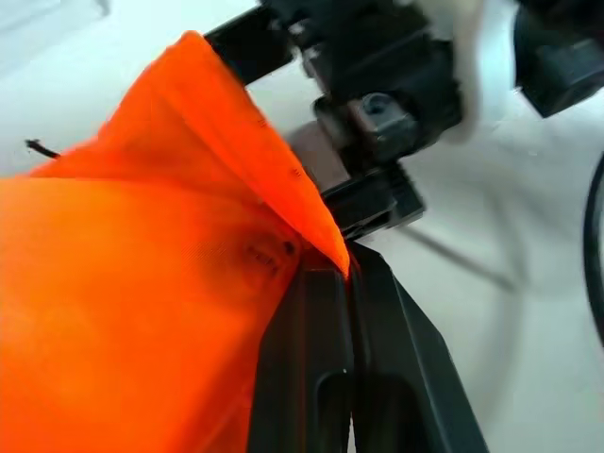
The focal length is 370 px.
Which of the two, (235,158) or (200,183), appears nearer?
(235,158)

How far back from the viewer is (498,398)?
0.425 ft

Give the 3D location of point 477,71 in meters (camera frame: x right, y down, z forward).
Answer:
(0.044, -0.040, 0.092)

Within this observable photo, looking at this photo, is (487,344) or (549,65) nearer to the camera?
(549,65)

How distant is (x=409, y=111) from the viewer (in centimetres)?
9.8

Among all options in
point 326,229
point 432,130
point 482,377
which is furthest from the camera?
point 482,377

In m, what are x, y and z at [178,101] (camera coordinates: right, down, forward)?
(-0.031, -0.032, 0.094)

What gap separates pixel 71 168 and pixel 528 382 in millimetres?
183

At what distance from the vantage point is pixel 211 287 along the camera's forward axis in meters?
0.102

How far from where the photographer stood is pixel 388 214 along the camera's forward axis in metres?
0.109

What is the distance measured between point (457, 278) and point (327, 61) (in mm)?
102

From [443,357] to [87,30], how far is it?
237mm

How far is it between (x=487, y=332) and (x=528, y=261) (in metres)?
0.042

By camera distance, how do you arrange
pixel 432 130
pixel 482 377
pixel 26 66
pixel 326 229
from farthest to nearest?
pixel 26 66, pixel 482 377, pixel 432 130, pixel 326 229

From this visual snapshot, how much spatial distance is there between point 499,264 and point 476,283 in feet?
0.053

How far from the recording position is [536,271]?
15.8 cm

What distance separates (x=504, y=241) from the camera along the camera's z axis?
164 millimetres

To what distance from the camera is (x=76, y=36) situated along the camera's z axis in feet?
0.645

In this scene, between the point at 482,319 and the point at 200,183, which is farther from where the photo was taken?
the point at 482,319

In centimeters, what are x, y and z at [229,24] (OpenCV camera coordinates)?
(-2.3, -6.4, 11.5)

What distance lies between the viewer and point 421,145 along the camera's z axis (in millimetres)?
106

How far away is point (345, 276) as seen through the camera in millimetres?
74

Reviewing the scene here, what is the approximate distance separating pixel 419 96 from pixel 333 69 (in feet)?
0.077
